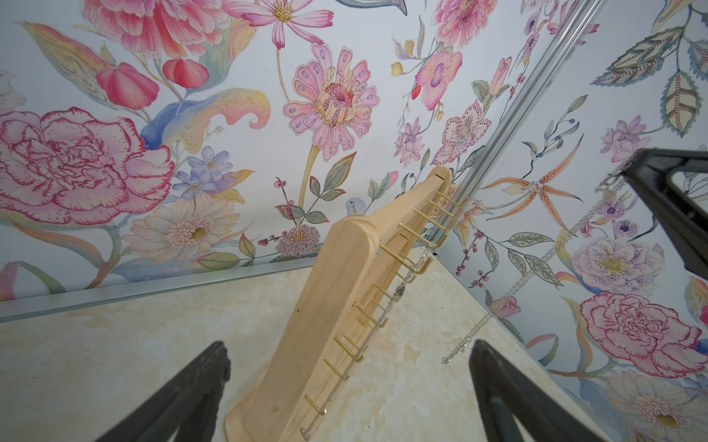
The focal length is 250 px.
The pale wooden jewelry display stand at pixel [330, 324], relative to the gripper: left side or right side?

left

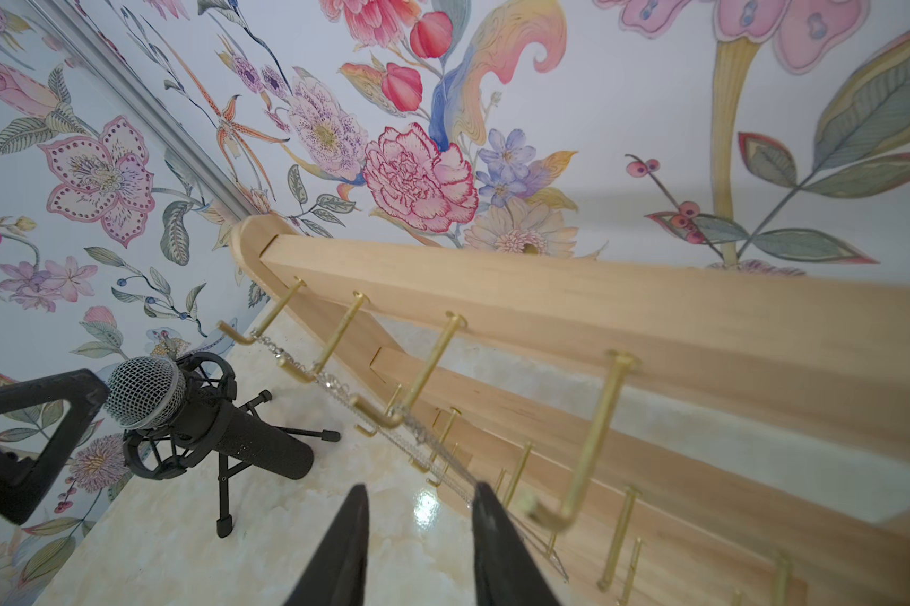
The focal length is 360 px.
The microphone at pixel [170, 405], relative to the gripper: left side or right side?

left

